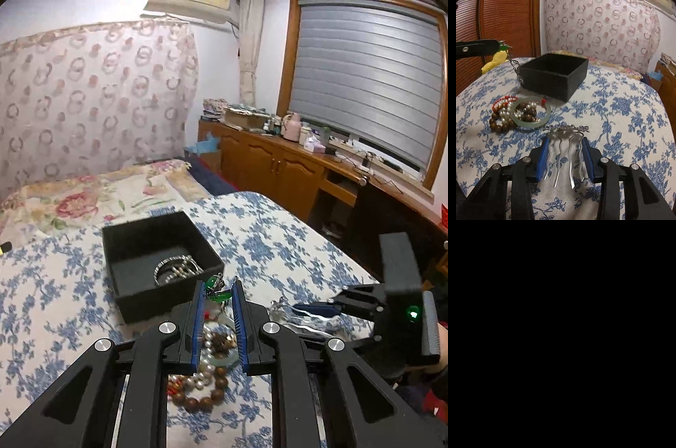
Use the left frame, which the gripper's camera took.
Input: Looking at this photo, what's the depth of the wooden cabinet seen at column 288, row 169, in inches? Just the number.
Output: 57.3
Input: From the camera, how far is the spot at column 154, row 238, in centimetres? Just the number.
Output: 30.9
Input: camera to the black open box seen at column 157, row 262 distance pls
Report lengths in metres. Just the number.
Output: 0.303
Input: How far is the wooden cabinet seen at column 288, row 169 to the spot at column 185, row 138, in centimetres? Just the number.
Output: 130.3
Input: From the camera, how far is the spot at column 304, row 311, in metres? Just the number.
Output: 0.225
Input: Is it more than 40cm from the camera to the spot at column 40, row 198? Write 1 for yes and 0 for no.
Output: 1
